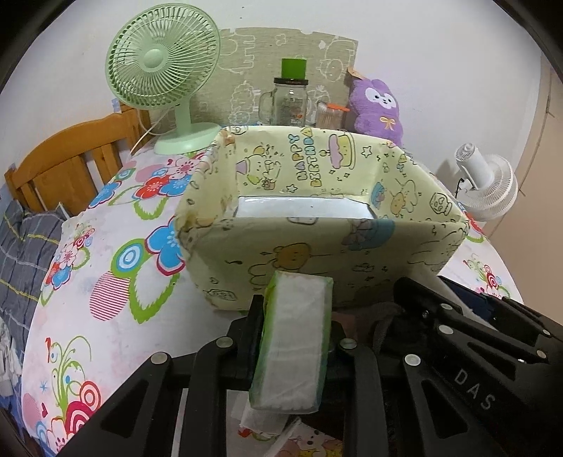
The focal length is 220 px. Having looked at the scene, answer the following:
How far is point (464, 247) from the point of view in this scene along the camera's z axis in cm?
23.9

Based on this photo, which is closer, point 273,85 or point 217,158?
point 217,158

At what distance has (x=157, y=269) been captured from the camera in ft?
0.625

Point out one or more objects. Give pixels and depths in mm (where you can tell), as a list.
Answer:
- green-and-white tissue pack (292, 345): 69 mm
- green fan (166, 73)
- pale yellow cartoon-print fabric box (316, 225): 98 mm
- glass jar (290, 102)
- purple plush (377, 104): 399 mm
- white fan (488, 186)

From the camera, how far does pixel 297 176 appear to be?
0.235 meters

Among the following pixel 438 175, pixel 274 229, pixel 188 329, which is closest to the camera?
pixel 274 229

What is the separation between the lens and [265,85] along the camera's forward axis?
17.46 inches

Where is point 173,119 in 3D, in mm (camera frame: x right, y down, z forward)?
(-298, -340, 456)

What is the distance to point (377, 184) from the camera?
239mm

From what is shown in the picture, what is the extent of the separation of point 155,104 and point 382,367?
0.451 metres

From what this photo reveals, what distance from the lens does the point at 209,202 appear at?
138 mm

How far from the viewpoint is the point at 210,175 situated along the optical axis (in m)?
0.146

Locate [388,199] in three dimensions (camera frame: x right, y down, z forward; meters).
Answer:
(0.116, -0.052, 0.216)

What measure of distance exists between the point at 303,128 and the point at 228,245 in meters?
0.166

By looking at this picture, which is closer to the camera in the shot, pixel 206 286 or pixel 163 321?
pixel 206 286

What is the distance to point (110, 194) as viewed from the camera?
0.279 meters

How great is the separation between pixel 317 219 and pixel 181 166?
1.106ft

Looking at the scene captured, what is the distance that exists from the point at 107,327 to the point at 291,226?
192 millimetres
